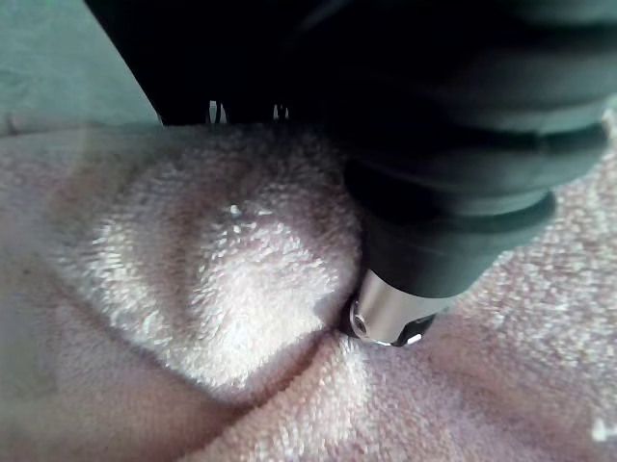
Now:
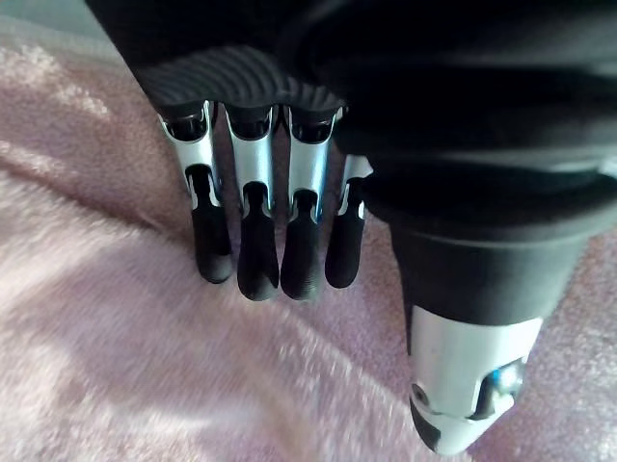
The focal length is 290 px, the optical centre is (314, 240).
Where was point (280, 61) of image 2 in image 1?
on the gripper
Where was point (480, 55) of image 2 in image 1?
on the gripper
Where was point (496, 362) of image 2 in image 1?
moved
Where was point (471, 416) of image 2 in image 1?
on the gripper
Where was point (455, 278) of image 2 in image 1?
on the gripper
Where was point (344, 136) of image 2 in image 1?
on the gripper
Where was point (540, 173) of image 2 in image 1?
on the gripper
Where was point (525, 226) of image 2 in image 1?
on the gripper
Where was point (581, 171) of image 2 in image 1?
on the gripper
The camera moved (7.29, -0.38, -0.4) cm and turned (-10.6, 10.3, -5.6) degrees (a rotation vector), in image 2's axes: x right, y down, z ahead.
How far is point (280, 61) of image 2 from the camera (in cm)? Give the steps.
Same point in image 1: it moves with the camera, so can't triangulate
Depth ≈ 6.3 cm
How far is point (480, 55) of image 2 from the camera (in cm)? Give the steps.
Same point in image 1: it moves with the camera, so can't triangulate
Depth ≈ 4.7 cm
